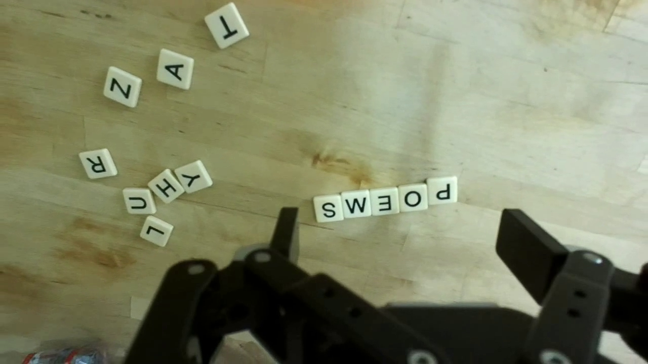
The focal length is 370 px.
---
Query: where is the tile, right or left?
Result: left
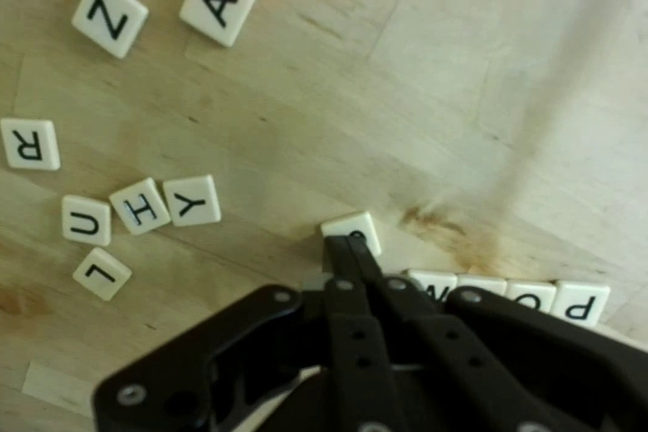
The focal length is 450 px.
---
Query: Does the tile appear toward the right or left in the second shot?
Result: left
